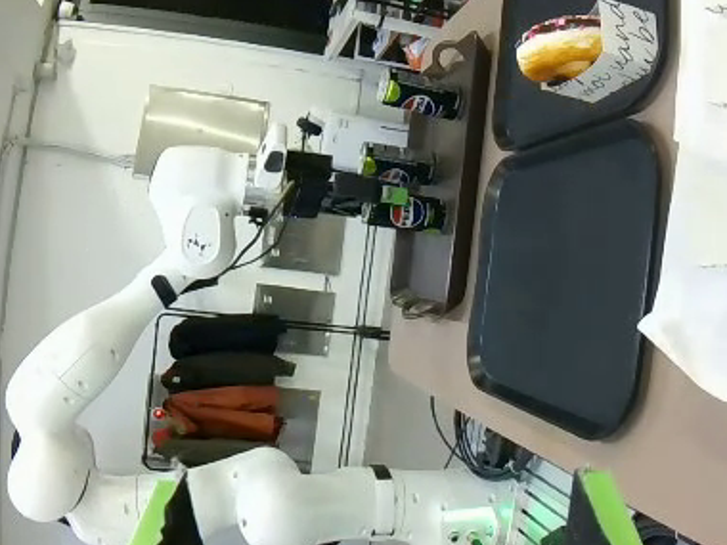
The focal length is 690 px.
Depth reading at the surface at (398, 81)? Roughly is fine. 3 feet
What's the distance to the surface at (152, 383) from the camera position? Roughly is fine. 13 feet
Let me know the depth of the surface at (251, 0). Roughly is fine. 13 feet
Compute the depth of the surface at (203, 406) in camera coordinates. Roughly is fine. 13 feet
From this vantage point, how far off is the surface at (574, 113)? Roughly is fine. 2 feet
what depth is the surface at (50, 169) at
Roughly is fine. 12 feet
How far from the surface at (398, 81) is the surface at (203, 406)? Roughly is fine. 11 feet
